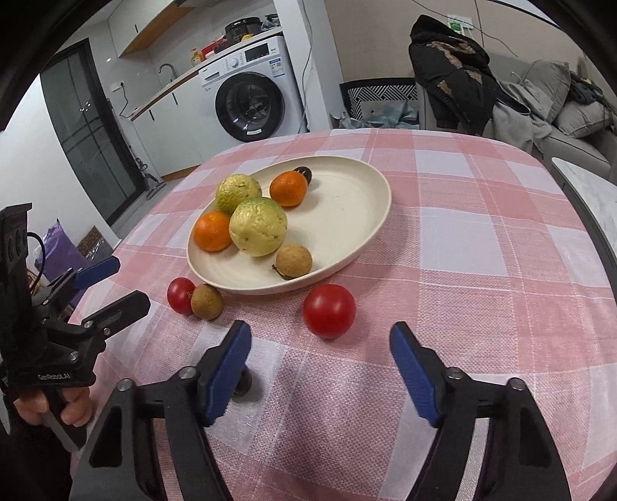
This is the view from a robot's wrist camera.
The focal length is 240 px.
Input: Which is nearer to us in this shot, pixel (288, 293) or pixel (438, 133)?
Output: That would be pixel (288, 293).
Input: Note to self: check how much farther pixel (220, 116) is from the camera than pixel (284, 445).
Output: 1.13 m behind.
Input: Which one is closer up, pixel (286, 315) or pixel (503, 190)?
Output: Pixel (286, 315) is closest.
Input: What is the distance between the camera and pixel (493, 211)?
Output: Maybe 0.18 m.
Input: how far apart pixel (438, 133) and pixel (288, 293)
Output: My estimate is 0.38 m.
